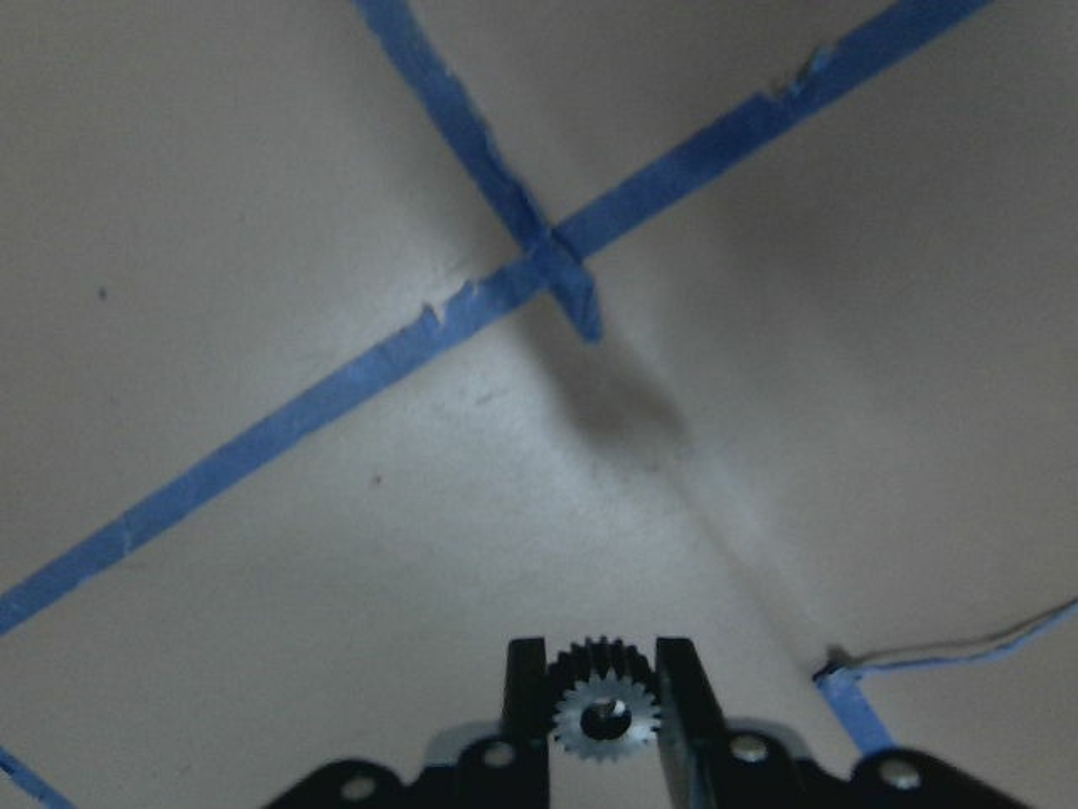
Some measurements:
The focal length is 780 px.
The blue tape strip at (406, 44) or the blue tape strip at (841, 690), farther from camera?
blue tape strip at (841, 690)
